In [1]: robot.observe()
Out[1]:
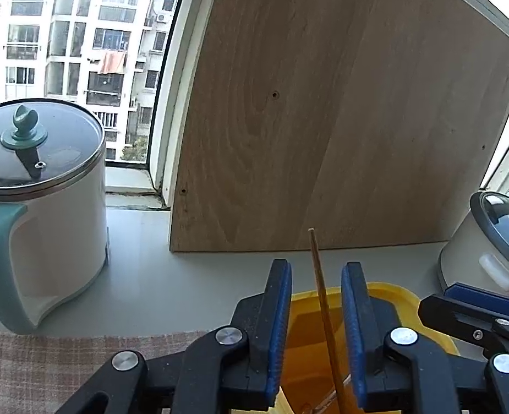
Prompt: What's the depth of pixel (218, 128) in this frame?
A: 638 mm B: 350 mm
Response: B

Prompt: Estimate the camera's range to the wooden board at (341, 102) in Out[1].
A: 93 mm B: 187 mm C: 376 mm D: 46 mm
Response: C

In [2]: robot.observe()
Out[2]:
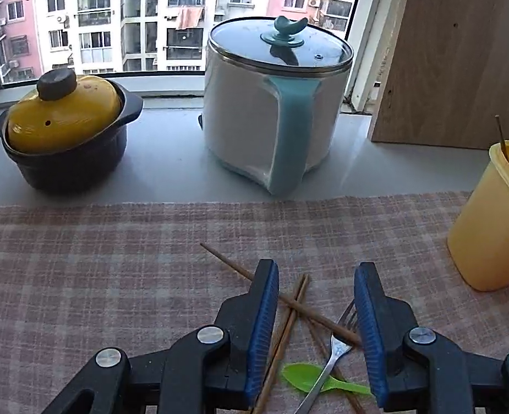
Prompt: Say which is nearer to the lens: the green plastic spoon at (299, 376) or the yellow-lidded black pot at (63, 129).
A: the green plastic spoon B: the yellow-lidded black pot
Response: A

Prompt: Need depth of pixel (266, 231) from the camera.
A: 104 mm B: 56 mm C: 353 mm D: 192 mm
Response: C

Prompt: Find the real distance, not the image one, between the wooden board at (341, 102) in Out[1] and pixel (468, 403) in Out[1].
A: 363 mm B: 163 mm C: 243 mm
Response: A

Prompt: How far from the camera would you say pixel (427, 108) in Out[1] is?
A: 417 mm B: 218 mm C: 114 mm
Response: A

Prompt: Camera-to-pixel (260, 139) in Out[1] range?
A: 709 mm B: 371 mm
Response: B

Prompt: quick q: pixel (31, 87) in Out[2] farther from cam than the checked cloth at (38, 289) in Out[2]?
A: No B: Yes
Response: B

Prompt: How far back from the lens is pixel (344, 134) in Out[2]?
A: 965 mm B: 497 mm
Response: B

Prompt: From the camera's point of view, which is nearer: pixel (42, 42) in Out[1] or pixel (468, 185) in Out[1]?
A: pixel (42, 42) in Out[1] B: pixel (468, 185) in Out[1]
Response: A

